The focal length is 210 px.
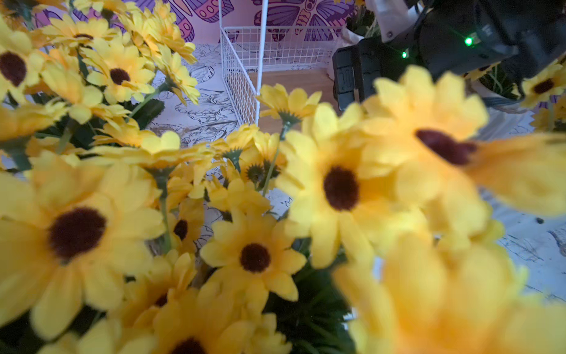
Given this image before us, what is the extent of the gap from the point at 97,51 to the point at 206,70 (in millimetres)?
295

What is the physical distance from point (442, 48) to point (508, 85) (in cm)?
24.9

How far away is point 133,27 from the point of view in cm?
14.4

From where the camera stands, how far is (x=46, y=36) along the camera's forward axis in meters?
0.126

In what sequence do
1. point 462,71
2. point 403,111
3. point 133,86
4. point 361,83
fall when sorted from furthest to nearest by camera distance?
point 361,83, point 462,71, point 133,86, point 403,111

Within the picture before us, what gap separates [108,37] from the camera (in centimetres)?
13.5

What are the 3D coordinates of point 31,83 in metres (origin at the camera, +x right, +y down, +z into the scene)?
(-0.141, -0.049, 0.107)

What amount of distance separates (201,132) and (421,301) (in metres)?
0.299

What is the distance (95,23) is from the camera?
0.137 meters

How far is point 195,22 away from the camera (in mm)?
461

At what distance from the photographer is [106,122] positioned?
125 mm

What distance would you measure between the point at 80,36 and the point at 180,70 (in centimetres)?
6.7

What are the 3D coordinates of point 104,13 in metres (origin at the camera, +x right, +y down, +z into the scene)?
(-0.132, -0.113, 0.143)

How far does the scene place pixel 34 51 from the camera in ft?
0.377

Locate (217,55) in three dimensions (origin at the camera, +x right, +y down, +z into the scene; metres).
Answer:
(-0.145, -0.252, 0.445)

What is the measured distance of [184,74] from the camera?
151 mm

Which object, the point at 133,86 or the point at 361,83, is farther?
the point at 361,83

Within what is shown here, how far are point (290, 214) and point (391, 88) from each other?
4.9cm

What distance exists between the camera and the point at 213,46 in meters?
0.467

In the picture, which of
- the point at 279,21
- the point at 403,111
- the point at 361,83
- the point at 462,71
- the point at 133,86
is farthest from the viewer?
the point at 279,21

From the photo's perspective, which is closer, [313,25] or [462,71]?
[462,71]

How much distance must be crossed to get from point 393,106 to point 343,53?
0.731ft

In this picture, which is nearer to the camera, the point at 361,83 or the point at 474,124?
the point at 474,124
